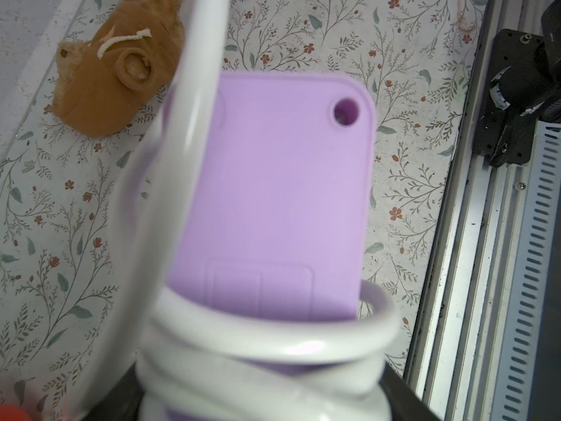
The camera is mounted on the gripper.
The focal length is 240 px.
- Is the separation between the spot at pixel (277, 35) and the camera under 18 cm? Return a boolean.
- false
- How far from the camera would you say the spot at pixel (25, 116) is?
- 38.5 cm
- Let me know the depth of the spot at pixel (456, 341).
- 32.5 cm
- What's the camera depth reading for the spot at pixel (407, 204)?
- 35.0 cm
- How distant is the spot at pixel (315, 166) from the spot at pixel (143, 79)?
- 34.9 cm
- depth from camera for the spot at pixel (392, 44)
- 38.7 cm
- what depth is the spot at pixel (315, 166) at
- 6.1 cm
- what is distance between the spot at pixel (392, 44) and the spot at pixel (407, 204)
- 24.4 cm
